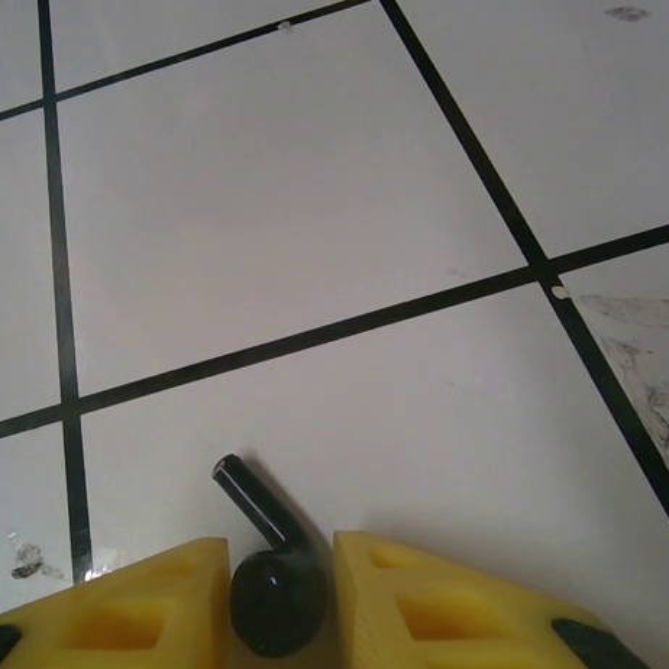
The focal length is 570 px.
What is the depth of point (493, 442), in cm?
10.0
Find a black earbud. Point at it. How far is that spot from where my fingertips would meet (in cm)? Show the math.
Where the fingertips would meet: pixel (278, 564), depth: about 9.3 cm
Black earbud: pixel (277, 585), depth: about 9.0 cm
Ahead = object depth - fingertip depth = 9.0 - 9.3 = -0.3 cm
Right of the fingertips: about 0.0 cm
Down from the fingertips: about 0.2 cm
Distance = sqrt(ahead^2 + right^2 + down^2) = sqrt((-0.3)^2 + 0.0^2 + 0.2^2) = 0.4 cm
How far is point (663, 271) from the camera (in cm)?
10.9
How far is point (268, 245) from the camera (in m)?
0.128
